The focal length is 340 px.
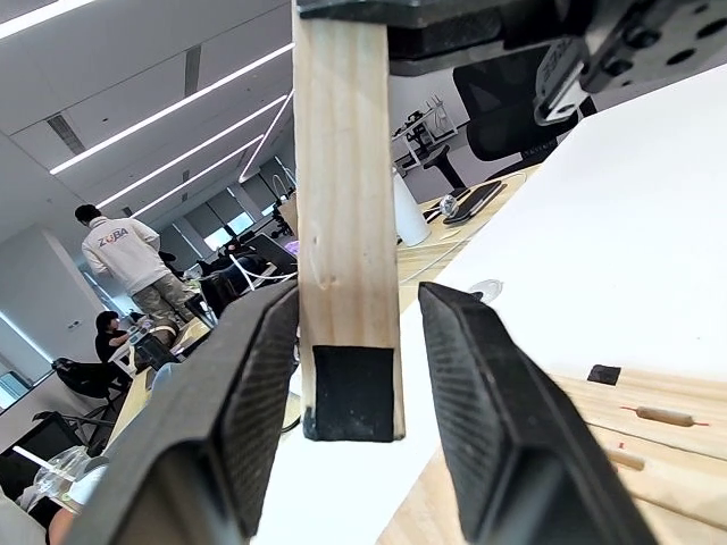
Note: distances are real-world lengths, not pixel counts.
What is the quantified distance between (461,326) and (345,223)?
0.044 metres

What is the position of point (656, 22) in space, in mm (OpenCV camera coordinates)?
(86, -76, 98)

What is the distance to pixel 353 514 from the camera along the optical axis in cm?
31.1

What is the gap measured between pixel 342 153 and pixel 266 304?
1.91 inches

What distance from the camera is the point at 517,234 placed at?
1.823ft

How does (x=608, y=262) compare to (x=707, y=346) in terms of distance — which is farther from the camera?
(x=608, y=262)

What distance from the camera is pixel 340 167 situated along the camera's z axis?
0.321ft

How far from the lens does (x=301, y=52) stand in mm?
102

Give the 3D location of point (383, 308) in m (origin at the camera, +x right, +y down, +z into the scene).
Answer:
(0.006, 0.007, 0.095)

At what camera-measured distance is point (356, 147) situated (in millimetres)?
99

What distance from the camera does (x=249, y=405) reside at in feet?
0.199

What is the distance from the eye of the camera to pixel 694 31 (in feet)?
0.330

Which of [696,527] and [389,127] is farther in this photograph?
[696,527]

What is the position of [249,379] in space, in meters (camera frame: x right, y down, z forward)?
(-0.020, 0.017, 0.061)

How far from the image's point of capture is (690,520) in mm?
164

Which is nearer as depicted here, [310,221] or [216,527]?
[216,527]

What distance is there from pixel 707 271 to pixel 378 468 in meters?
0.343

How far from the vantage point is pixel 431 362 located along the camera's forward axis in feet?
0.307

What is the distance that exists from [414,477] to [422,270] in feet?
1.425

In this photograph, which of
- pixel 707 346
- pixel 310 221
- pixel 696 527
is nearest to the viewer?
pixel 310 221

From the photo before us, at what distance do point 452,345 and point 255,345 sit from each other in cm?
4.2

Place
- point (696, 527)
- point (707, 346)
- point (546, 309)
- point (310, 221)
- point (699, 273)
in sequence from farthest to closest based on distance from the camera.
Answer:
1. point (546, 309)
2. point (699, 273)
3. point (707, 346)
4. point (696, 527)
5. point (310, 221)

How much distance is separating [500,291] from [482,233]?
214 millimetres
